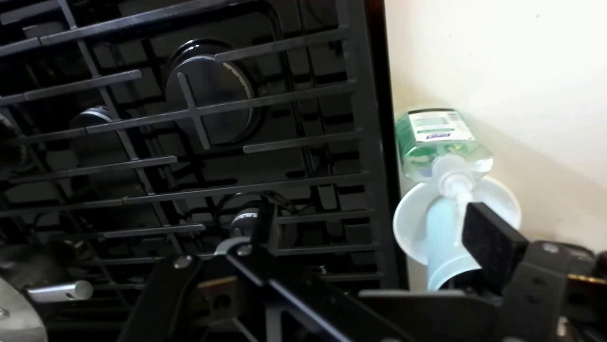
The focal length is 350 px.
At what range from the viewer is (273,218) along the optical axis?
14.6 cm

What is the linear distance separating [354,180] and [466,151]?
143 mm

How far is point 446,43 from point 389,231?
218mm

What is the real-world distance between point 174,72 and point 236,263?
362 millimetres

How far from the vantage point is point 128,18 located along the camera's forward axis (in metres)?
0.350

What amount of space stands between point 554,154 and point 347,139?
23.0 cm

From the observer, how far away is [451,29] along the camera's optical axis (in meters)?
0.341

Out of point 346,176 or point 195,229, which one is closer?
point 346,176

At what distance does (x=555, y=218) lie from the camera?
420mm

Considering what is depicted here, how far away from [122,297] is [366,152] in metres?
0.477

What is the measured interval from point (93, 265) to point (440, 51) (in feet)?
1.898

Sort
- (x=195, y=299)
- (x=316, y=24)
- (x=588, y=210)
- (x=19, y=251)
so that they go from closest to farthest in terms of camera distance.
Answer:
(x=195, y=299) → (x=316, y=24) → (x=588, y=210) → (x=19, y=251)

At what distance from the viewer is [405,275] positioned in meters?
0.467

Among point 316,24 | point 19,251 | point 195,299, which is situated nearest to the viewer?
point 195,299

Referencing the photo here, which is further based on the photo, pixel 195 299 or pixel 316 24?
pixel 316 24

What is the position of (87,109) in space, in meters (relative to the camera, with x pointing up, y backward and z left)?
(0.085, -0.464, 0.291)

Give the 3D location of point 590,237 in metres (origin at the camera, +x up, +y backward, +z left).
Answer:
(-0.077, -0.424, -0.346)

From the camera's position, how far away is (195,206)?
494 mm

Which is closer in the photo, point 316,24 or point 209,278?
point 209,278

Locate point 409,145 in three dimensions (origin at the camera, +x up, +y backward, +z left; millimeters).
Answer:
(26, -310, -92)

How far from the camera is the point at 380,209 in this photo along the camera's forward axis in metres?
0.411

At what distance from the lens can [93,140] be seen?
1.543ft

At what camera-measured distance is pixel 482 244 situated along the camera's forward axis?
0.469ft
